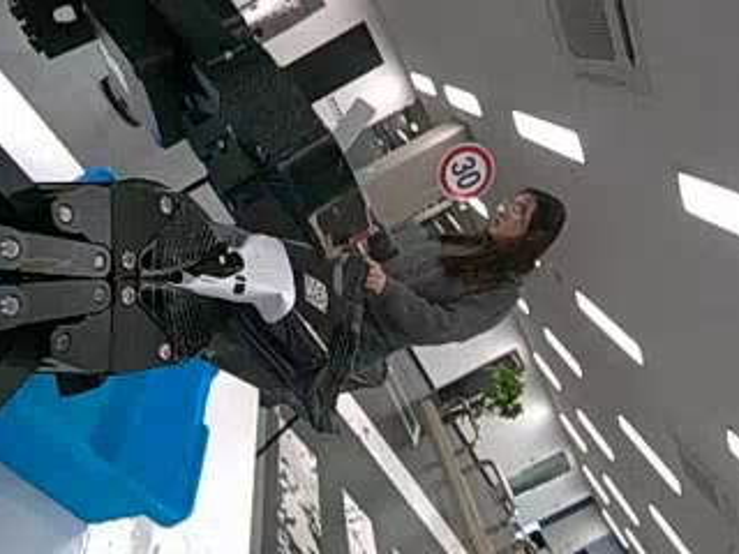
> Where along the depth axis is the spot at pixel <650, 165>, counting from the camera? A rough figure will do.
3.10 m, roughly.
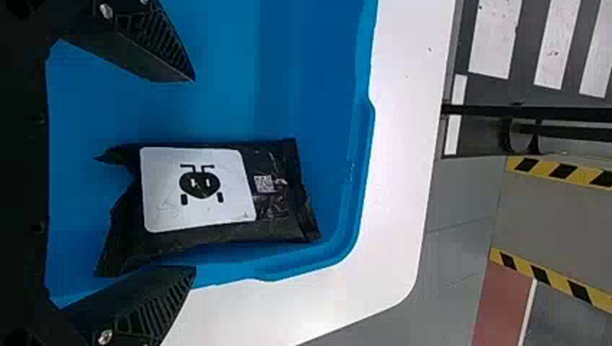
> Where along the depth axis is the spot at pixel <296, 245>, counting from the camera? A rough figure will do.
0.23 m, roughly.
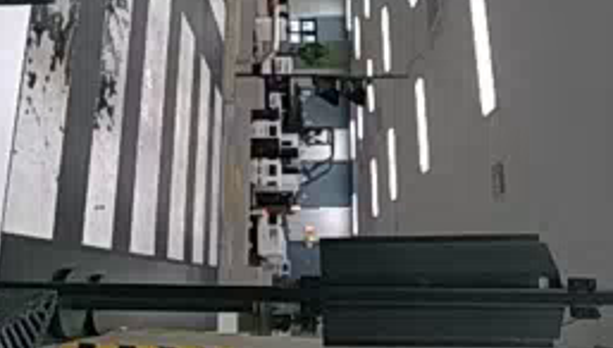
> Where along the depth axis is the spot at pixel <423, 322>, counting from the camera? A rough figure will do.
1.64 m, roughly.
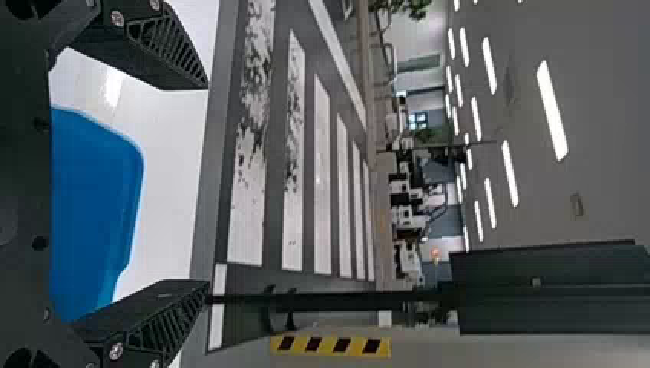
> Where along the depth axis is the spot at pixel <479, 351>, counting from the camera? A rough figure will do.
1.87 m, roughly.
